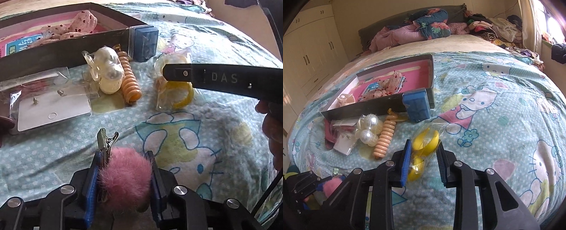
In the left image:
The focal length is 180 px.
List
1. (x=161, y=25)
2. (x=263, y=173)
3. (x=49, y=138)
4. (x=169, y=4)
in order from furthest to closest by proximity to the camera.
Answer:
(x=169, y=4)
(x=161, y=25)
(x=263, y=173)
(x=49, y=138)

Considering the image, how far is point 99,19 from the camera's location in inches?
13.06

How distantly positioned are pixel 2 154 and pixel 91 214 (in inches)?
3.59

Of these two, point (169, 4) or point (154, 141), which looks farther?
point (169, 4)

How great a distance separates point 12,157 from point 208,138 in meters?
0.165

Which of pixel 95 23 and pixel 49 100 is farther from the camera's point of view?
pixel 95 23

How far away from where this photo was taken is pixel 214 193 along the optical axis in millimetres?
125

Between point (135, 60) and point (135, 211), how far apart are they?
177 mm

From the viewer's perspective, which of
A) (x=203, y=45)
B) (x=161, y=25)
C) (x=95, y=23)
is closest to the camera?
(x=95, y=23)

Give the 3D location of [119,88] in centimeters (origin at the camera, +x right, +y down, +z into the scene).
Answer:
(-2.2, -2.7, 18.0)

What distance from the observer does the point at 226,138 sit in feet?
0.516

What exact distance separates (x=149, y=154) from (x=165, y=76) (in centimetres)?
9.8

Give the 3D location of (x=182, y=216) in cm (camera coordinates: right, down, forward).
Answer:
(1.9, 4.3, 6.5)

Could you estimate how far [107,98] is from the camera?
0.552ft

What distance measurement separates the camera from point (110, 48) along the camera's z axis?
6.56 inches

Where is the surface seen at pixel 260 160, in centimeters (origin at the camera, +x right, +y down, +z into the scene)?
(12.7, 4.7, 15.2)

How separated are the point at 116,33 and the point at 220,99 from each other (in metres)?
0.149

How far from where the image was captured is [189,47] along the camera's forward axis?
274 millimetres

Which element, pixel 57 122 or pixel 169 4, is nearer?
pixel 57 122

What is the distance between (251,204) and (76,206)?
15.1cm

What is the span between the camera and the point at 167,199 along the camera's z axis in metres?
0.076

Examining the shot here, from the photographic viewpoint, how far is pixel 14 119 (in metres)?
0.124

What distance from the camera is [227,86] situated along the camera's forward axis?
10.2 centimetres
